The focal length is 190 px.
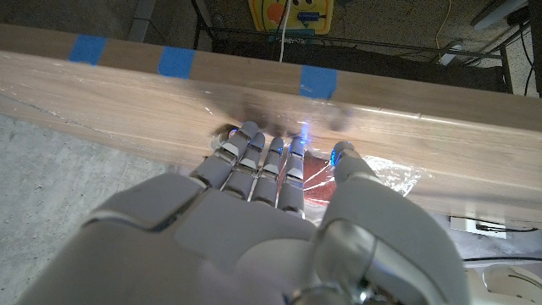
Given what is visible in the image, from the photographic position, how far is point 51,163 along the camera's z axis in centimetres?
46.9
